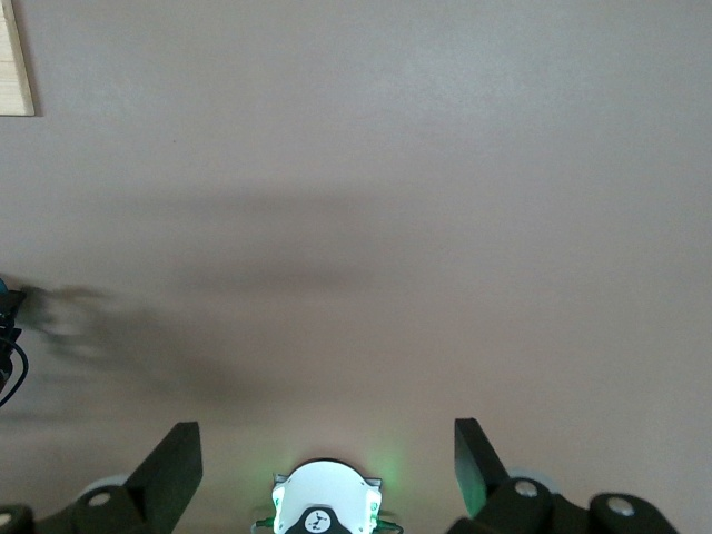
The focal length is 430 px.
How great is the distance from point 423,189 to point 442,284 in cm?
14.0

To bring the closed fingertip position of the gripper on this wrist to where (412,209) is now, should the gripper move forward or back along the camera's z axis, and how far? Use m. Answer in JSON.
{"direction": "forward", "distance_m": 0.430}

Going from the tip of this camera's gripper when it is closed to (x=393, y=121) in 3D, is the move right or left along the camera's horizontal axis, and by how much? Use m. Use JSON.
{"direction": "right", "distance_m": 0.056}

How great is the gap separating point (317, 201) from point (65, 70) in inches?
14.46

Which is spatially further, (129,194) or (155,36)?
(129,194)

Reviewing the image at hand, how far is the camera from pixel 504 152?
0.566m

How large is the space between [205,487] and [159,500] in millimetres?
750

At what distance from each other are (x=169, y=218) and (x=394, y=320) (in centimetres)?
35.7

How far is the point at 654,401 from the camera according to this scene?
2.198 feet

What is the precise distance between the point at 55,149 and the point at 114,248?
15.2 centimetres

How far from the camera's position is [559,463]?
713 mm

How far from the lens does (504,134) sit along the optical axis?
559mm

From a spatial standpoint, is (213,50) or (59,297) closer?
(213,50)

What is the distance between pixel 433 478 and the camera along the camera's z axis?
0.733 meters

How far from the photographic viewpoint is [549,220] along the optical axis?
59.1 cm

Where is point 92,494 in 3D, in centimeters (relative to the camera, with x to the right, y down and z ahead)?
(-6.5, 5.5, 10.4)

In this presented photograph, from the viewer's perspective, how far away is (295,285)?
2.079 ft

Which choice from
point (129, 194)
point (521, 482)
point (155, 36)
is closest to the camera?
point (521, 482)

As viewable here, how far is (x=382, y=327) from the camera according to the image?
2.130 ft

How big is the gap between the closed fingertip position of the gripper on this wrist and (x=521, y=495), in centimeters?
8.0

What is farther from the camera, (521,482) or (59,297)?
(59,297)

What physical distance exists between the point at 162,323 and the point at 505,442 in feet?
1.908

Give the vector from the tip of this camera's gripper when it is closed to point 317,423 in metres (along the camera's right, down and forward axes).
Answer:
(-0.057, 0.194, 0.543)

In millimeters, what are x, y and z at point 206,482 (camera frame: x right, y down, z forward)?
(-269, 377, 754)

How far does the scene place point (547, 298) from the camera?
626 millimetres

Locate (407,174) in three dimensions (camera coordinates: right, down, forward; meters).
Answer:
(0.066, -0.127, 0.579)

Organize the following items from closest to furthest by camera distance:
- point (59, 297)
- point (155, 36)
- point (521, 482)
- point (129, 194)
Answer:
point (521, 482) < point (155, 36) < point (129, 194) < point (59, 297)
